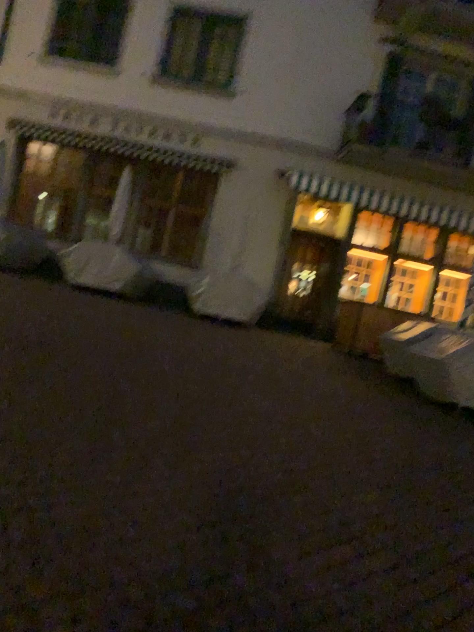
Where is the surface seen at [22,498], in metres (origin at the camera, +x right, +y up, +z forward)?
(-0.92, -0.82, 2.26)

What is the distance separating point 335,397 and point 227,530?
267 cm

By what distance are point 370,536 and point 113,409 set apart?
1.74 meters

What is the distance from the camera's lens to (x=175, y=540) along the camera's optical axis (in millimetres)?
2258

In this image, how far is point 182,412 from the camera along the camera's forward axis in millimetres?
3820

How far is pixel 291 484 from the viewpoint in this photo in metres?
3.13

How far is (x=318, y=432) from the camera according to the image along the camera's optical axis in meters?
3.95

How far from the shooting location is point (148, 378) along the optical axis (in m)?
4.17

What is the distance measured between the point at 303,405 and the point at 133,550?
8.48 feet

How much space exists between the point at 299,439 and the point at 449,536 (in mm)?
1210

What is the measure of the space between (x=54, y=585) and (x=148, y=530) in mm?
522

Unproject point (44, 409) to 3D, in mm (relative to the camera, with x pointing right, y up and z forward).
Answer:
(-1154, -606, 3162)

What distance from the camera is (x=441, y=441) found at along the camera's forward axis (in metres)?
4.33

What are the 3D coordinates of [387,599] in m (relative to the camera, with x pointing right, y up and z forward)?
(0.63, -1.22, 2.20)

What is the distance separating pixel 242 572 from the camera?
83.0 inches

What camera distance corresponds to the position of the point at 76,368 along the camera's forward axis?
3896mm

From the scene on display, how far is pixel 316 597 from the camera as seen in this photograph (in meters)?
2.10
